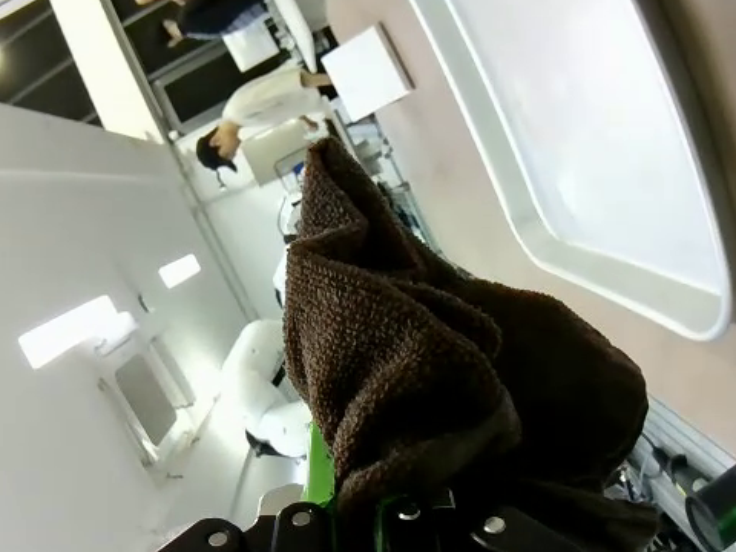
depth of the spot at pixel x=483, y=103:
0.47 m
the spot at pixel x=503, y=36 distance from lens:
0.38 m
nearest pick (the spot at pixel x=82, y=193, the spot at pixel x=187, y=204):
the spot at pixel x=82, y=193
direct distance the spot at pixel x=483, y=103–the spot at pixel x=157, y=204:
5.00 m
